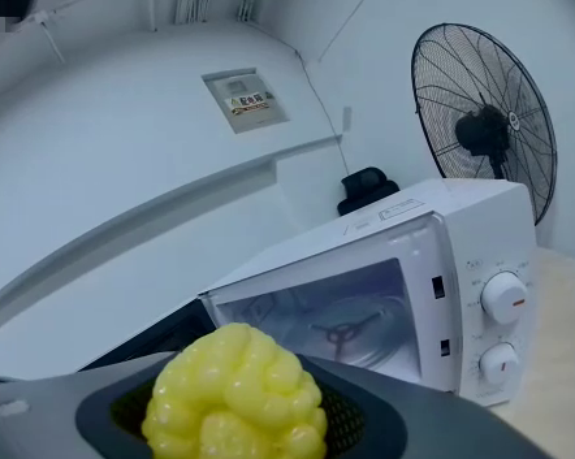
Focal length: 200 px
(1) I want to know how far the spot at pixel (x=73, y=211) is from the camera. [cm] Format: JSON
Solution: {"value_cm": 66.7}
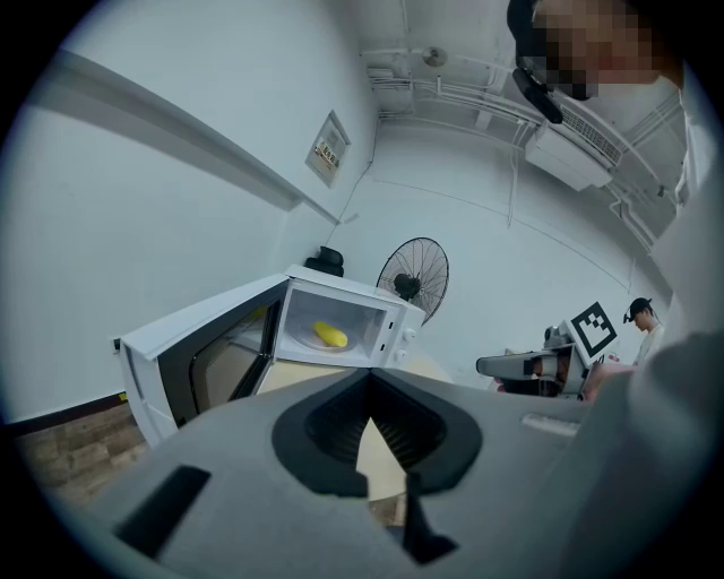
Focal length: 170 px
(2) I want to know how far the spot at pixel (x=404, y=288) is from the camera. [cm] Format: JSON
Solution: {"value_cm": 133.9}
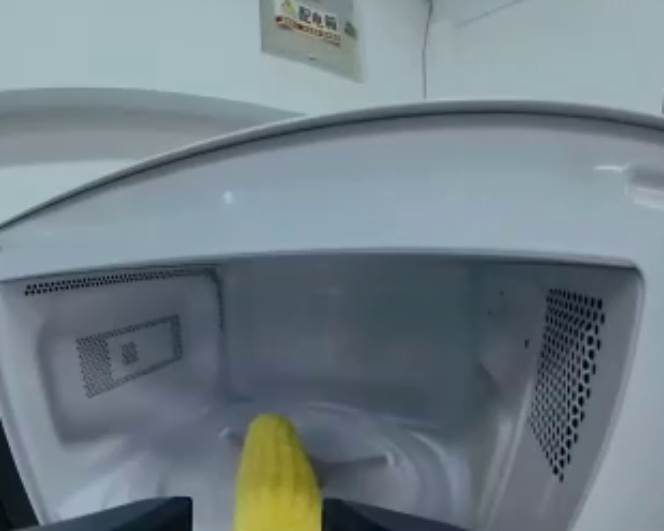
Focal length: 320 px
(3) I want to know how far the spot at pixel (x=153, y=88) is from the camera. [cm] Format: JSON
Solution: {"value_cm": 81.0}
